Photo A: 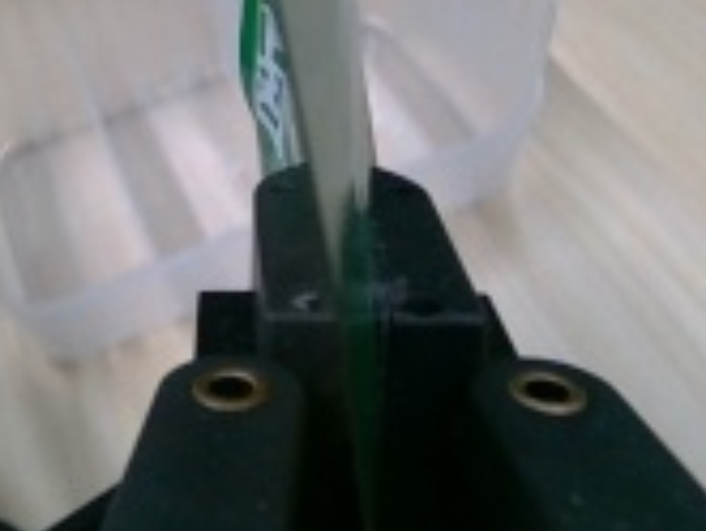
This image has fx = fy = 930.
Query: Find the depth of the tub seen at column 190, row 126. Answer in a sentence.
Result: The tub seen at column 190, row 126 is at a depth of 16.9 inches.
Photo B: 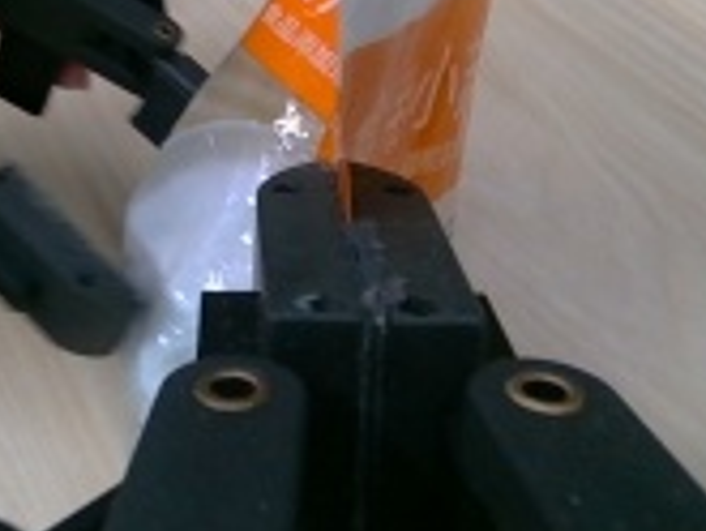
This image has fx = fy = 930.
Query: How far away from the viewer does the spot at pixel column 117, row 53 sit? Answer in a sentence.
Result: Looking through the camera, the spot at pixel column 117, row 53 is about 8.5 inches away.
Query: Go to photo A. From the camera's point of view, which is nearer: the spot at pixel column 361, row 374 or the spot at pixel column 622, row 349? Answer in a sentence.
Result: Between the spot at pixel column 361, row 374 and the spot at pixel column 622, row 349, the one more in the foreground is the spot at pixel column 361, row 374.
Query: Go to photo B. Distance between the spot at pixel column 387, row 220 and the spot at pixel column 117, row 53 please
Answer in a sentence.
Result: The segment joining the spot at pixel column 387, row 220 and the spot at pixel column 117, row 53 has a length of 5.6 inches.
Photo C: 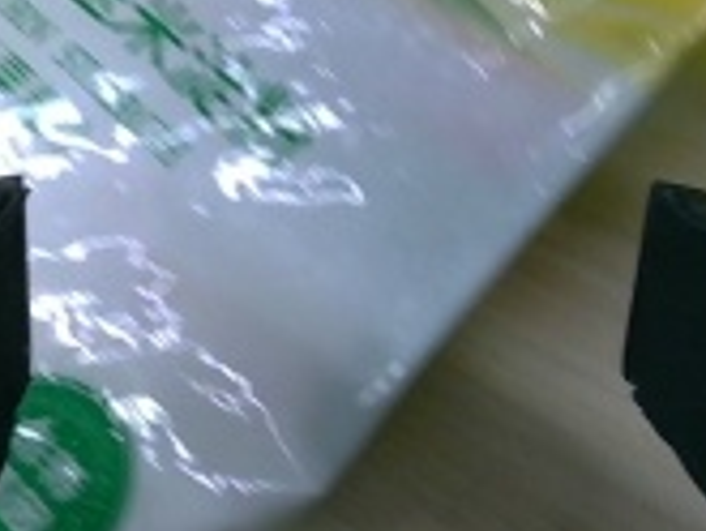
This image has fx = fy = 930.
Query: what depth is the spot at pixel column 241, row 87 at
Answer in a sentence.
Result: In this image, the depth of the spot at pixel column 241, row 87 is roughly 5.1 inches.
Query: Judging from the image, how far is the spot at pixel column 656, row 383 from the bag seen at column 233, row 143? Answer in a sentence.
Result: The distance from the spot at pixel column 656, row 383 to the bag seen at column 233, row 143 is 2.4 inches.
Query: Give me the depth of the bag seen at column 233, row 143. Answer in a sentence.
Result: The bag seen at column 233, row 143 appears at a camera distance of 5.0 inches.
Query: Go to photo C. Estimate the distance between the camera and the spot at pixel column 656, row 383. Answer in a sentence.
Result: The camera is separated from the spot at pixel column 656, row 383 by 3.8 inches.
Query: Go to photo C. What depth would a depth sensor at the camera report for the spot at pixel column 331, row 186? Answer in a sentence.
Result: The spot at pixel column 331, row 186 has a depth from the camera of 4.9 inches.
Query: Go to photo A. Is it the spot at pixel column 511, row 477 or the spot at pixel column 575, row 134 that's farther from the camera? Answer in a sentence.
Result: Of the spot at pixel column 511, row 477 and the spot at pixel column 575, row 134, the camera is farther from the spot at pixel column 575, row 134.
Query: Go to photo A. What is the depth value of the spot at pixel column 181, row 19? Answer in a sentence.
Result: Looking through the camera, the spot at pixel column 181, row 19 is about 16.4 inches away.
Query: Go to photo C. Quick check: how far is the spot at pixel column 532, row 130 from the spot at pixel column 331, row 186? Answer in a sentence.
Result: The spot at pixel column 532, row 130 and the spot at pixel column 331, row 186 are 1.1 inches apart.
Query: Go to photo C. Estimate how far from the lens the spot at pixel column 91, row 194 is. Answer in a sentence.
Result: Measured from the camera, the spot at pixel column 91, row 194 is 4.9 inches away.
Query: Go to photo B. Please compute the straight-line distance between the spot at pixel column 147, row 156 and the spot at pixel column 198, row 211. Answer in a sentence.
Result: The segment joining the spot at pixel column 147, row 156 and the spot at pixel column 198, row 211 has a length of 5.4 inches.
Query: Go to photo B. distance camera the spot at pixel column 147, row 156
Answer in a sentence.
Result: By my estimate, the spot at pixel column 147, row 156 is 11.7 inches from the camera.
